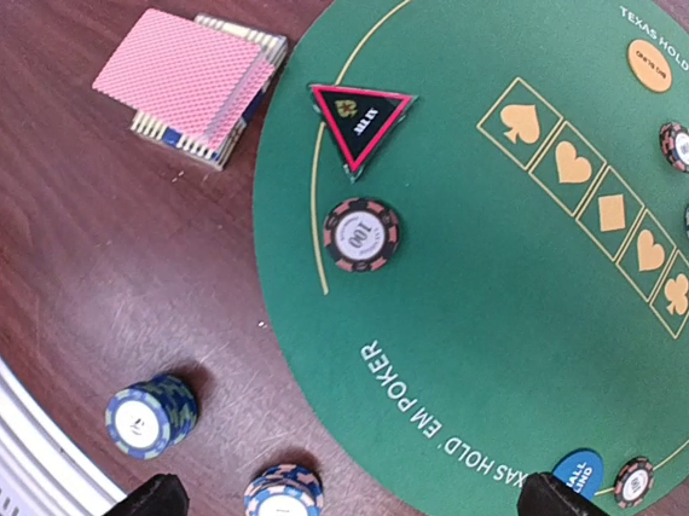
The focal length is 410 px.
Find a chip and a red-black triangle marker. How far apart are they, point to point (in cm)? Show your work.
Chip: pixel (360, 226), depth: about 22.3 cm
Red-black triangle marker: pixel (360, 115), depth: about 22.7 cm
Gap in the image plane: about 6.8 cm
Depth gap = 22.7 - 22.3 = 0.4 cm
Distance = sqrt(gap in the image plane^2 + depth gap^2) = sqrt(6.8^2 + 0.4^2) = 6.8 cm
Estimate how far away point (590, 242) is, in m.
0.242
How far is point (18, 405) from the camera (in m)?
0.229
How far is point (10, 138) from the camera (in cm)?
23.0
